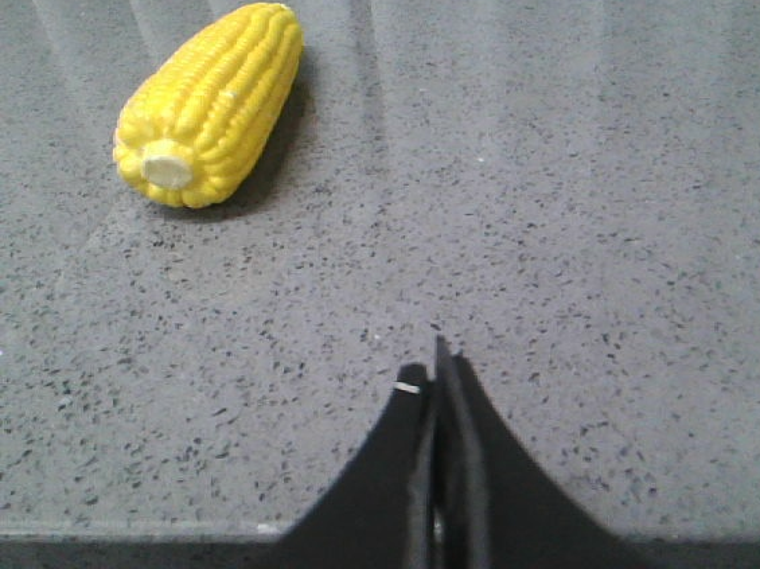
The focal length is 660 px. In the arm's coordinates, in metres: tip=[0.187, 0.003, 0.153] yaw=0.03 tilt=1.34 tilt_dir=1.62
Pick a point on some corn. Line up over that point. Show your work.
Corn: pixel (214, 104)
Going straight down, the gripper lands at: (464, 555)
Offset right in the image ≈ -0.081 m
Offset up in the image ≈ 0.149 m
Image right, in the arm's axes = (cos(yaw), sin(yaw)) = (cos(0.03), sin(0.03)) = (1.000, 0.030)
Image up, in the arm's axes = (-sin(yaw), cos(yaw)) = (-0.030, 1.000)
Move = offset right · image right + offset up · image up = -0.081 · (1.000, 0.030) + 0.149 · (-0.030, 1.000) = (-0.085, 0.147) m
Goal = tip + move = (0.187, 0.003) + (-0.085, 0.147) = (0.102, 0.150) m
Length of the move = √((-0.085)² + 0.147²) = 0.170 m
Lined up before the move (within 0.02 m)? 0.170 ≥ 0.02, so no
